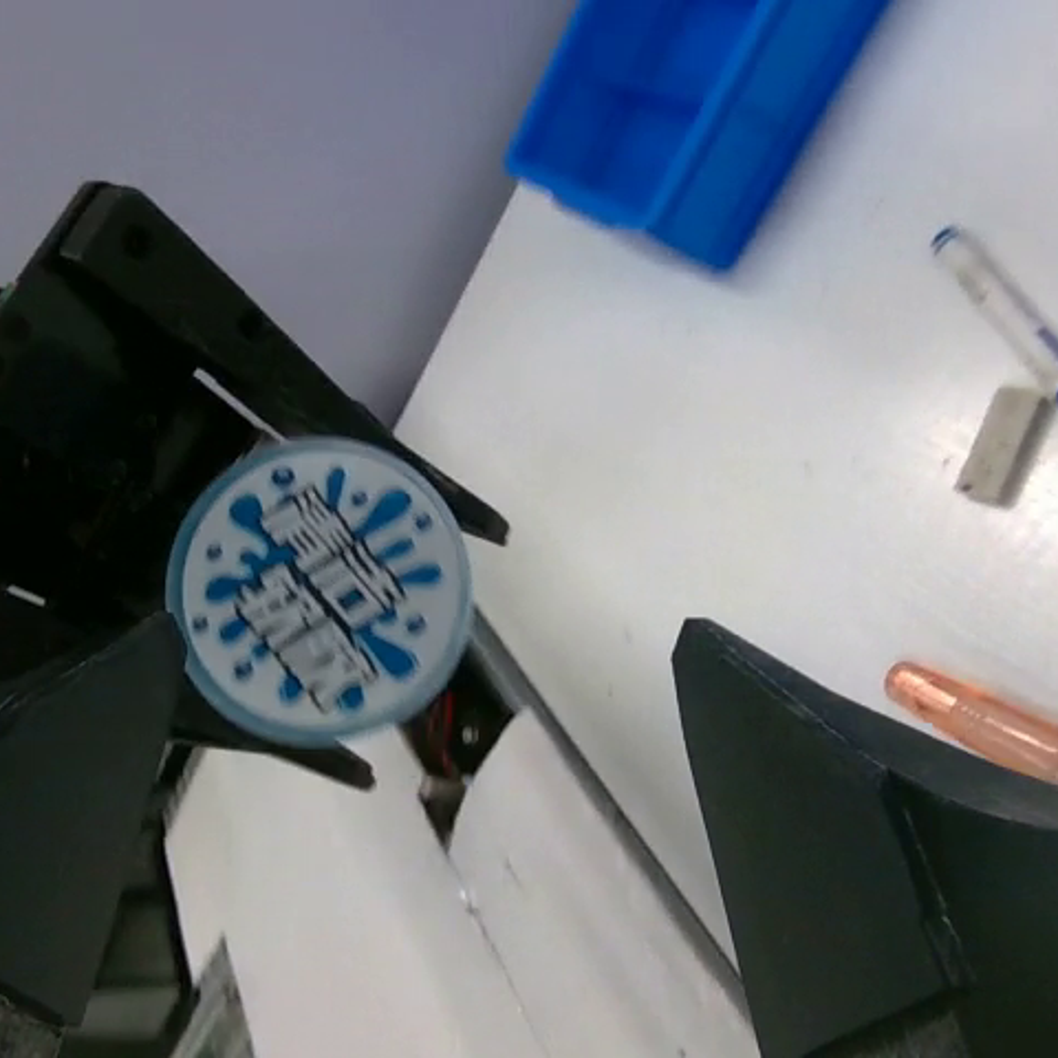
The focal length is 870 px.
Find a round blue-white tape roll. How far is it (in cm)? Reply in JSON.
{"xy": [318, 589], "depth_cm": 18.1}
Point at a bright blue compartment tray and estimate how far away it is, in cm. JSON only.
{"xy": [675, 109], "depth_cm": 64.9}
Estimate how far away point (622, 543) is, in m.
0.60
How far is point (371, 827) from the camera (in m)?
0.77
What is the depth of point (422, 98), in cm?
76.2
